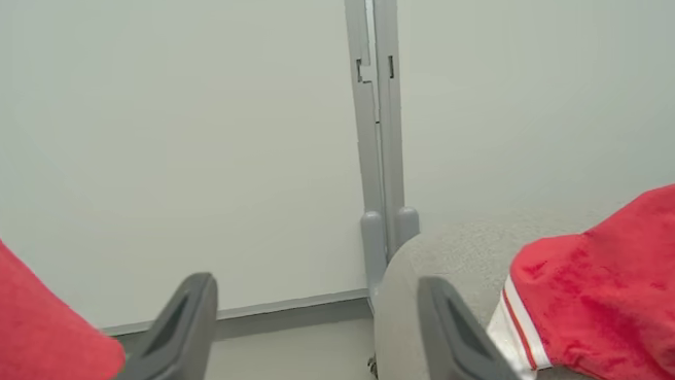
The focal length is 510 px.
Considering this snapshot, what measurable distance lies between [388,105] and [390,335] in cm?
46.4

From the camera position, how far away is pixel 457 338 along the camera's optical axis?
0.089 metres

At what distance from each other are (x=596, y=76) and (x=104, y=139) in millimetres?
829

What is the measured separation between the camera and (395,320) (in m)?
0.507

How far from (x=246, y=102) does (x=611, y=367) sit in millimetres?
674

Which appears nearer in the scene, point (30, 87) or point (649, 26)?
point (30, 87)

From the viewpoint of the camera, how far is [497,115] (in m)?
0.899

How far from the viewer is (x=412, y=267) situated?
0.535m

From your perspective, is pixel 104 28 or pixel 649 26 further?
pixel 649 26

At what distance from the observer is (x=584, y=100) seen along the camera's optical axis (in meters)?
0.908

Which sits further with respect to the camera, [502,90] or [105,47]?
[502,90]

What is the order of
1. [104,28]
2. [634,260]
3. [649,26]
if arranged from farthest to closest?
[649,26] > [104,28] > [634,260]

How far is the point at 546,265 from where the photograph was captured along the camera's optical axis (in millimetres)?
354

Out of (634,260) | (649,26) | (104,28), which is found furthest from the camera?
(649,26)

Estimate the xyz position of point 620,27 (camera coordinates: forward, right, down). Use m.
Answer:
(0.878, 0.457, -0.260)

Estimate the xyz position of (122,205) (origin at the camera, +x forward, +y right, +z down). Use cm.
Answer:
(87.0, -37.9, 2.7)

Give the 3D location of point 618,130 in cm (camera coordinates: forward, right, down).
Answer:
(93.2, 49.0, -10.1)

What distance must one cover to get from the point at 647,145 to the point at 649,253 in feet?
2.352

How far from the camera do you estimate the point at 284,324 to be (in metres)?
1.015

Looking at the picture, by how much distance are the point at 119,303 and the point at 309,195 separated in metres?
0.423

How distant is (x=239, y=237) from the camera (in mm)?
915

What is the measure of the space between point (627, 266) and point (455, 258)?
18.1 centimetres

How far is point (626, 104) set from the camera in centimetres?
91.8
